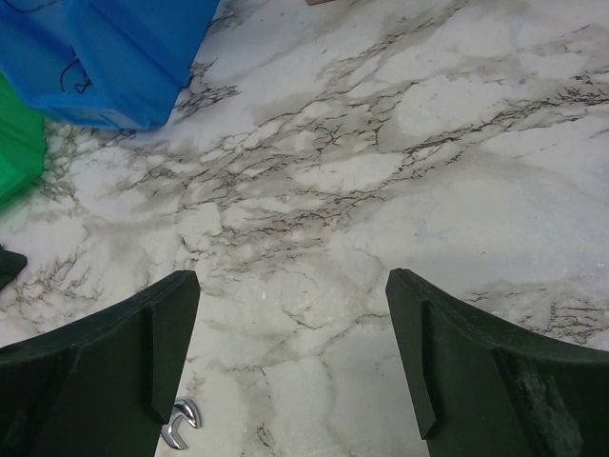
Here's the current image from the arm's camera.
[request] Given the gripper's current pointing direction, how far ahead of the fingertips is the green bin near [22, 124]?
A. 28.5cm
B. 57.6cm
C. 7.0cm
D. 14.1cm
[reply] A
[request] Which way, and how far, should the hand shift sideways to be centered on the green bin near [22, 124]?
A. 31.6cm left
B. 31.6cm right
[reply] A
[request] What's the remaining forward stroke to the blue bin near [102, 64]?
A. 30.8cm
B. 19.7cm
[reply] B
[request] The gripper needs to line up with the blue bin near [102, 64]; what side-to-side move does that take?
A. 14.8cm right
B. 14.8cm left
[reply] B
